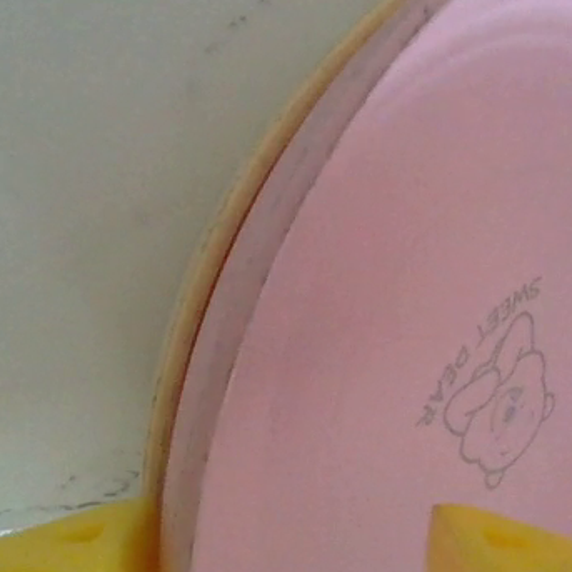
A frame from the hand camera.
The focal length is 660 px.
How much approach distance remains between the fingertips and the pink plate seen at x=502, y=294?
6.0 centimetres.
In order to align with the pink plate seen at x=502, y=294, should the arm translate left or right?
Right.
